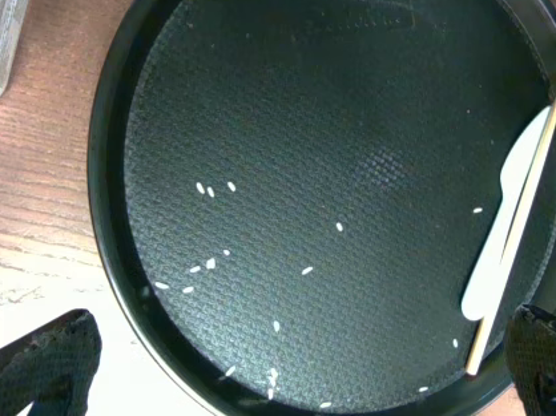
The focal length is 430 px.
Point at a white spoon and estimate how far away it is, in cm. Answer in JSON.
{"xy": [518, 162], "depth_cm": 32.8}
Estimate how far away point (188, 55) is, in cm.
24.9
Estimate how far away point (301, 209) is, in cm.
27.2
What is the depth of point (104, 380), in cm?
23.7
